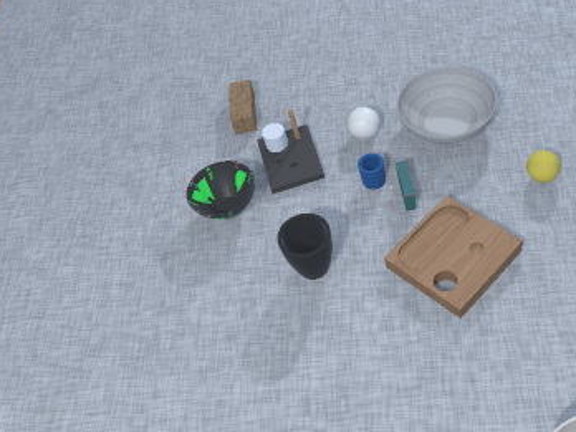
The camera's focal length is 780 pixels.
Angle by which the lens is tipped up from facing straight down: 39°
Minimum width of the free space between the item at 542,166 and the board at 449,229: 0.085 m
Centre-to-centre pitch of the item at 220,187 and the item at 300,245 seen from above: 0.152 m
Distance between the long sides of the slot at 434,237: 0.045 m
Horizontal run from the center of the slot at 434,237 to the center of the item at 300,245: 0.146 m
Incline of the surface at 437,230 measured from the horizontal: 0°
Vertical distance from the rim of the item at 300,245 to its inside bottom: 0.062 m
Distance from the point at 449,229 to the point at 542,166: 0.136 m
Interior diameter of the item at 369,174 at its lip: 0.024 m
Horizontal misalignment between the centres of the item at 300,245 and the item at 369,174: 0.146 m
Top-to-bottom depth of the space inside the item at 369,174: 0.030 m
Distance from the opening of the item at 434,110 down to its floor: 0.038 m
